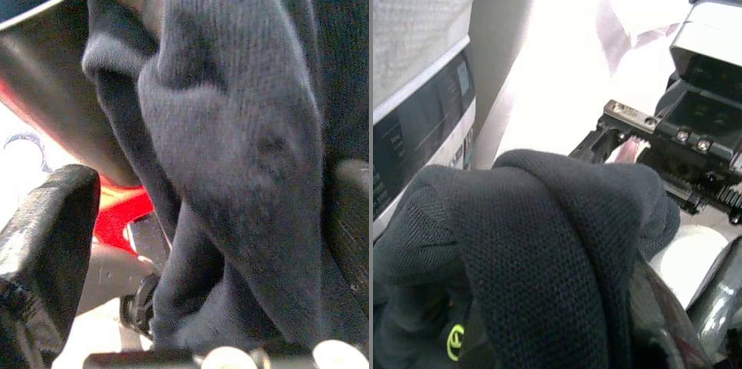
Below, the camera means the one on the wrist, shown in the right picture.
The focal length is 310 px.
I need to know which of the surface at (443,179) and the surface at (374,217) is farther from the camera. the surface at (374,217)
Find the distance between the dark garment at (543,254) and the camera. approx. 58 mm
Is the surface at (467,66) more than 600 mm from where the picture was taken? no
What distance separates the surface at (462,189) from the camera? approx. 68 mm
Determine whether the surface at (503,50) is located at a distance greater than 200 mm from the camera. yes
